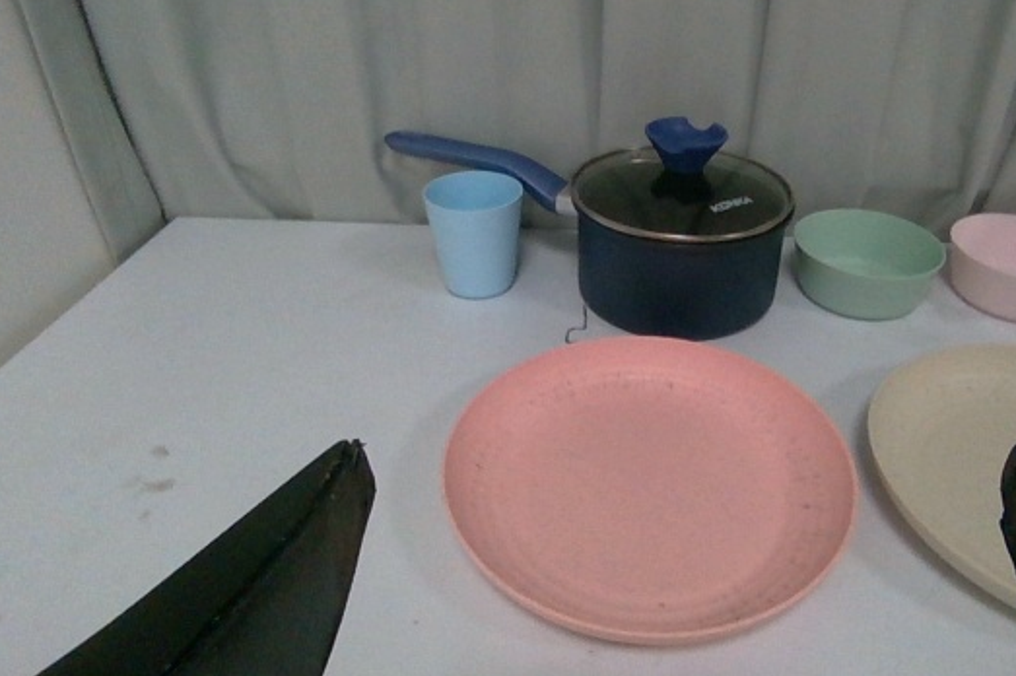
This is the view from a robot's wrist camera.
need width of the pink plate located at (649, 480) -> 0.222 m
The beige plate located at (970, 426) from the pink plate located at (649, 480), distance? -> 0.213 m
